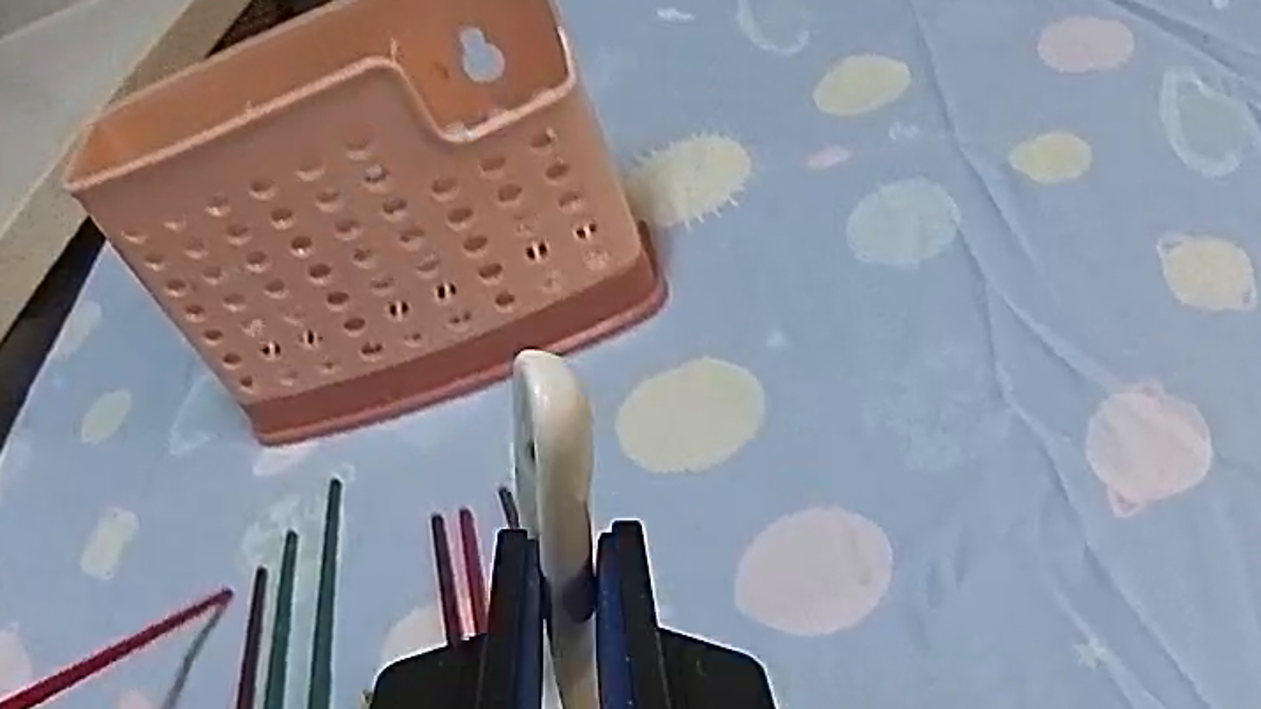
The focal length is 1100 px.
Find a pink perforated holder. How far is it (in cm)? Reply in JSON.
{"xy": [371, 210], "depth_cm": 38.0}
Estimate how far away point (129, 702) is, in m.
0.373
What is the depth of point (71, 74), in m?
0.775
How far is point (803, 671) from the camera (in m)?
0.296
